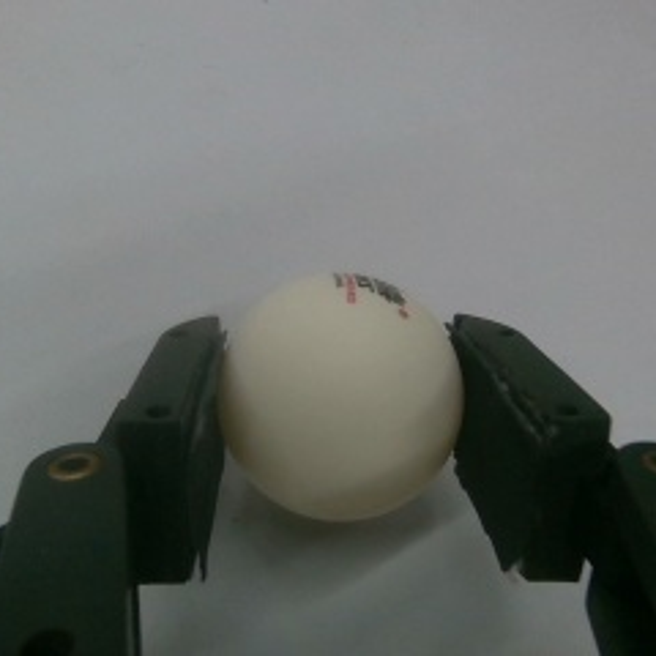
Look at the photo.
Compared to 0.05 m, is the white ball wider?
no
